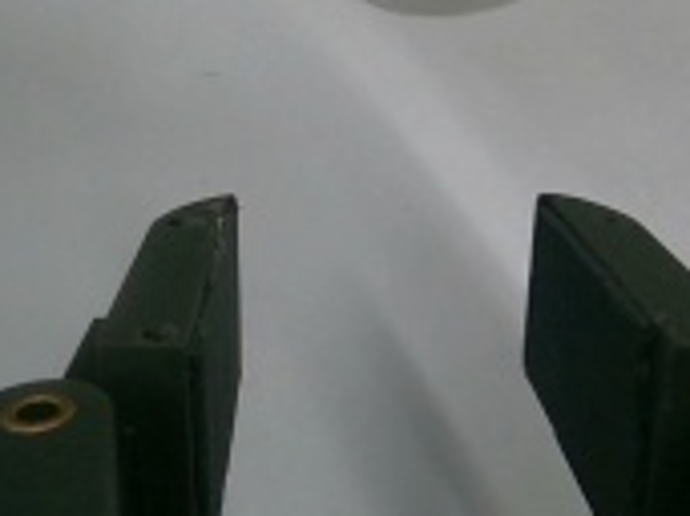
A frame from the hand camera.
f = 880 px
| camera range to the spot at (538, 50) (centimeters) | 19.1 |
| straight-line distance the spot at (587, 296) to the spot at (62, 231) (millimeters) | 127 |
